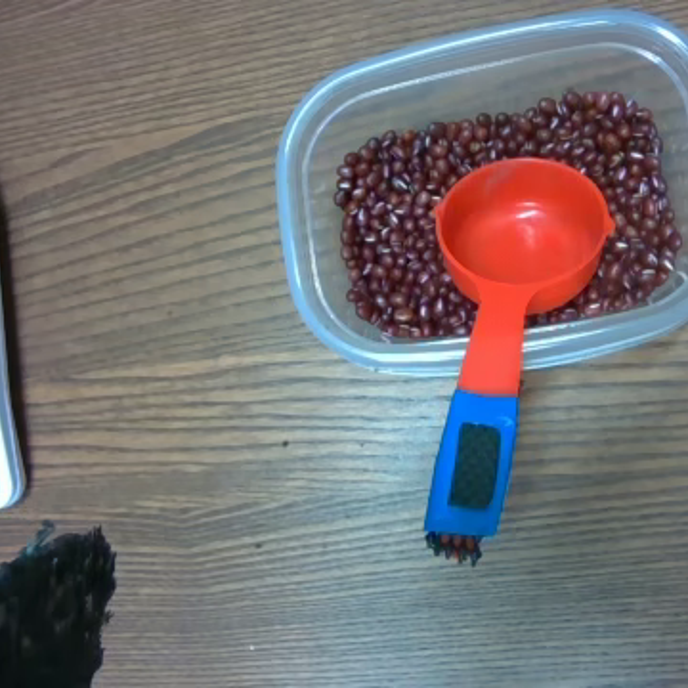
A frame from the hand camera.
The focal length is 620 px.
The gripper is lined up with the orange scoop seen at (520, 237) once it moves 4.1 centimetres right and 0.3 centimetres up.
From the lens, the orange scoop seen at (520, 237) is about 25.7 centimetres away.
